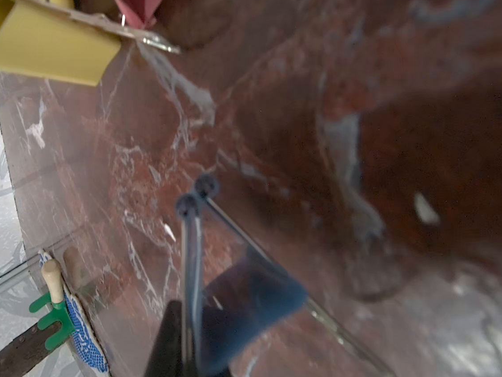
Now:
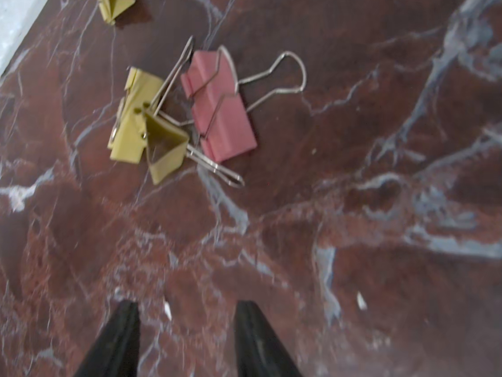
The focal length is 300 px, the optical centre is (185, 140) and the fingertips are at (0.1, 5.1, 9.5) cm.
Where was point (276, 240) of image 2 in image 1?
[257, 124]
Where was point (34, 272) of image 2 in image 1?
[73, 201]
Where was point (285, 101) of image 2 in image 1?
out of view
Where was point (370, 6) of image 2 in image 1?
out of view
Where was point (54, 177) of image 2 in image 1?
[46, 106]
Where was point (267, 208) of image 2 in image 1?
[234, 73]
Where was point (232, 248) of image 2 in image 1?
[206, 149]
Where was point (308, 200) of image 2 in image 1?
[291, 34]
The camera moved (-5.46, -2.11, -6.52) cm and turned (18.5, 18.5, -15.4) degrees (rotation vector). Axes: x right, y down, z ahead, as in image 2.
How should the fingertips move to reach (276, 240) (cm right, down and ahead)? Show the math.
Same point in image 1: (257, 124)
Lens distortion: small
Without the rotation = (257, 124) rotated by (-18.5, -18.5, 15.4) degrees = (148, 229)
Disparity in x = 148 - 276 = -128 px
Pixels from centre = 148 - 185 = -37 px
Depth = (focal length * move right - pixels from centre * move ahead) / disparity = (300 * (-5.46) - (-37) * (-6.52)) / (-128) = (-1638 - 241.24) / (-128) = -1879.24 / (-128) = 14.7 cm
Right of the camera ≈ 4.5 cm
Down from the camera ≈ 4.6 cm
Offset = (right, down, depth) - fingertips = (4.5, 4.6, 14.7) - (0.1, 5.1, 9.5) = (4.4, -0.5, 5.2) cm
Between the fingers? no
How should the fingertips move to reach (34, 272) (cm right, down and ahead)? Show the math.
Same point in image 1: (73, 201)
Lens distortion: small
Without the rotation = (73, 201) rotated by (-18.5, -18.5, 15.4) degrees = (-117, 279)
Disparity in x = -117 - 34 = -151 px
Pixels from centre = -117 - 185 = -302 px
Depth = (focal length * move right - pixels from centre * move ahead) / disparity = (300 * (-5.46) - (-302) * (-6.52)) / (-151) = (-1638 - 1969.04) / (-151) = -3607.04 / (-151) = 23.9 cm
Right of the camera ≈ -12.0 cm
Down from the camera ≈ 9.8 cm
Offset = (right, down, depth) - fingertips = (-12.0, 9.8, 23.9) - (0.1, 5.1, 9.5) = (-12.1, 4.7, 14.4) cm
Between the fingers? no
